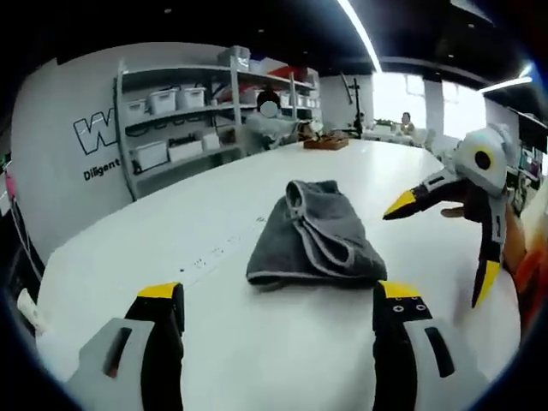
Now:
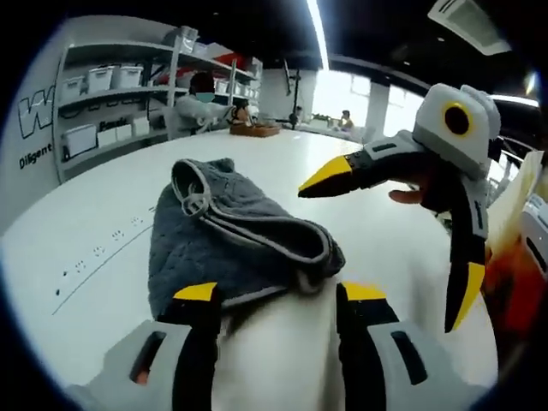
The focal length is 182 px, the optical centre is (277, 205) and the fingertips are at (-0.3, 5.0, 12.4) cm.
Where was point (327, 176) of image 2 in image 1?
[401, 206]
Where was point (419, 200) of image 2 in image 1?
[462, 214]
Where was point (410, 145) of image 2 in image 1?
[454, 176]
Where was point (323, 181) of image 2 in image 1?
[398, 208]
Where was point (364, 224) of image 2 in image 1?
[420, 232]
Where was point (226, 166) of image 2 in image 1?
[329, 187]
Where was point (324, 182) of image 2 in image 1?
[400, 209]
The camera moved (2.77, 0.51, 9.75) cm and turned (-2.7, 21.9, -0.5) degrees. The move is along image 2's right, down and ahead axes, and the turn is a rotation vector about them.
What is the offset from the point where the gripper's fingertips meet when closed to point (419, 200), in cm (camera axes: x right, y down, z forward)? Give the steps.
Same point in image 1: (462, 214)
Lens distortion: too large to triangulate
Depth ~ 16.1 cm
Right of the camera ~ 16.2 cm
Down from the camera ~ -0.5 cm
Offset = (right, down, depth) - fingertips = (16.2, -0.5, 16.1) - (-0.3, 5.0, 12.4) = (16.5, -5.5, 3.7) cm
If I closed now, would that point be between the fingertips? no
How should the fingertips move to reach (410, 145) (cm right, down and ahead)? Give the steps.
Same point in image 1: (454, 176)
Lens distortion: too large to triangulate
Depth ~ 13.0 cm
Right of the camera ~ 12.5 cm
Down from the camera ~ -5.7 cm
Offset = (right, down, depth) - fingertips = (12.5, -5.7, 13.0) - (-0.3, 5.0, 12.4) = (12.8, -10.7, 0.6) cm
If I closed now, would that point be between the fingertips? no
